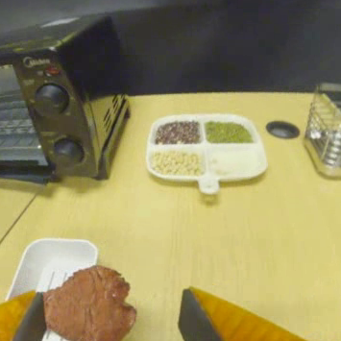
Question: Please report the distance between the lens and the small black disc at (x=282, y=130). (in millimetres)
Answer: 470 mm, roughly.

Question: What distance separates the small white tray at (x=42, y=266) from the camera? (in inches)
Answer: Roughly 10.2 in.

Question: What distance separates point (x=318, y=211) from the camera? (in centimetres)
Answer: 33.5 cm.

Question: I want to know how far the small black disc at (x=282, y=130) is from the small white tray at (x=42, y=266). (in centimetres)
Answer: Estimated: 40.5 cm.

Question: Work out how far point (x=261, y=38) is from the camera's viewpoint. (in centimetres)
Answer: It's about 59.0 cm away.

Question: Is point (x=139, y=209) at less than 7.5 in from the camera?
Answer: no

